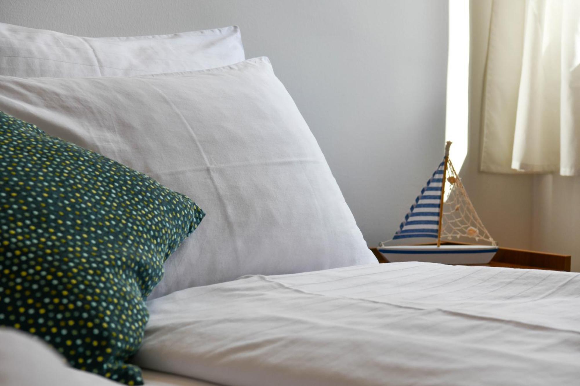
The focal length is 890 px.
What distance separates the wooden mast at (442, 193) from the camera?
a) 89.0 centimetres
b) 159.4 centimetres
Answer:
b
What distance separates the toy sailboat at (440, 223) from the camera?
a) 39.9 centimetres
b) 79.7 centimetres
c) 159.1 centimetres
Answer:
c
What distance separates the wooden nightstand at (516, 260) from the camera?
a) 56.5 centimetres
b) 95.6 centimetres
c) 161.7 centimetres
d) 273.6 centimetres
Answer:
c
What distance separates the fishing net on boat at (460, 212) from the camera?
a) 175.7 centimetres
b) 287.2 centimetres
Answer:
a
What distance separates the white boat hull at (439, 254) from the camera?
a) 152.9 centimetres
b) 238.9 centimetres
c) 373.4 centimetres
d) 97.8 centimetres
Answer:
a
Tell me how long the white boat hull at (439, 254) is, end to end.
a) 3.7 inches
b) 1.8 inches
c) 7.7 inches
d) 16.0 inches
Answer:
c
